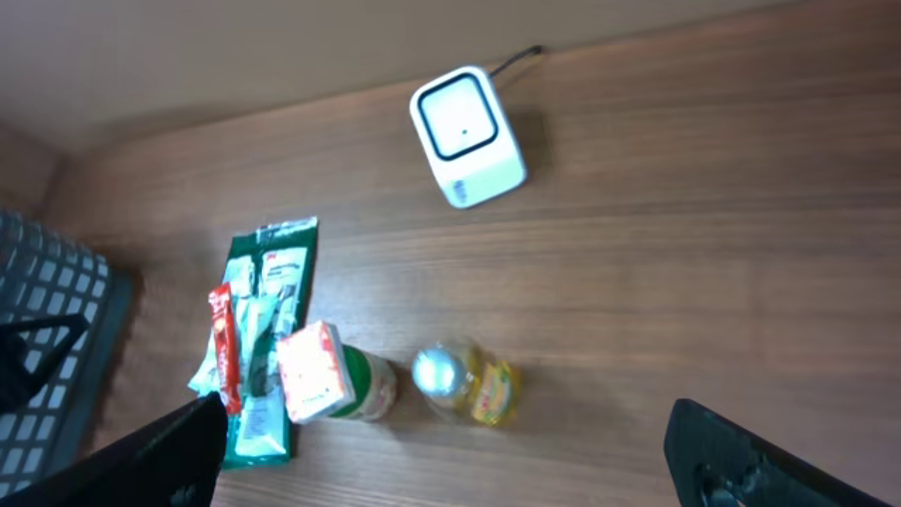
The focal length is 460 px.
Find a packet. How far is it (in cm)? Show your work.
Pixel: (268, 275)
Edge pixels: (243, 466), (274, 226)
Size in the image = sqrt((274 - 243)**2 + (466 - 226)**2) = 242 px
Real size ~ 28.9 cm
Depth = focal length * real size / size in the image = 460 * 28.9 / 242 = 54.9 cm
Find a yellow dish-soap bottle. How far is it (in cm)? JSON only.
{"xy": [468, 382], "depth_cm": 30.8}
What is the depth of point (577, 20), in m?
0.528
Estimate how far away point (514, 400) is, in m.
0.412
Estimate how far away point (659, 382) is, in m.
0.392
